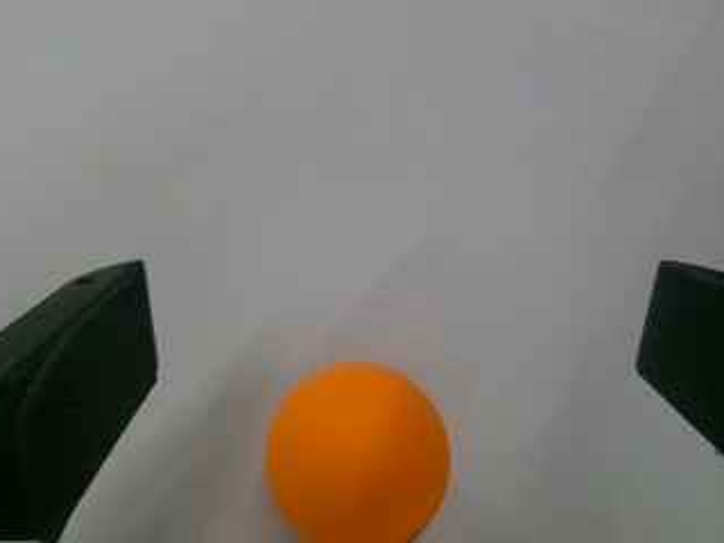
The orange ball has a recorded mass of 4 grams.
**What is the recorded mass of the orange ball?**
4 grams

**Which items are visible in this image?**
An orange ball and two dark gripper jaws

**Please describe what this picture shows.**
An orange ball rests on a plain, pale grey surface between the two dark jaws of a gripper.

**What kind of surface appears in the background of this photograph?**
A plain, light grey surface

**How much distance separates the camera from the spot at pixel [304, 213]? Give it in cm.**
16.2

